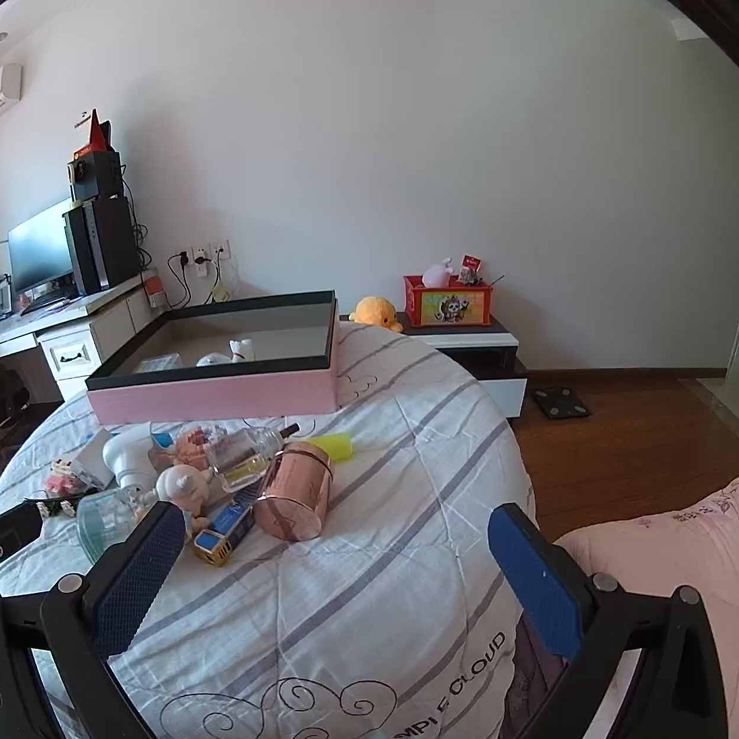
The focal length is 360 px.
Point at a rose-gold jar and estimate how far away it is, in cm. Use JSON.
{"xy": [289, 509], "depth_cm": 21.0}
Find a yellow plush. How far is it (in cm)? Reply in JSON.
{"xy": [375, 309], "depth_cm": 126.6}
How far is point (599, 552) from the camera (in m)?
0.33
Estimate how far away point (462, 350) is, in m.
1.23
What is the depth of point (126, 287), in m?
1.23
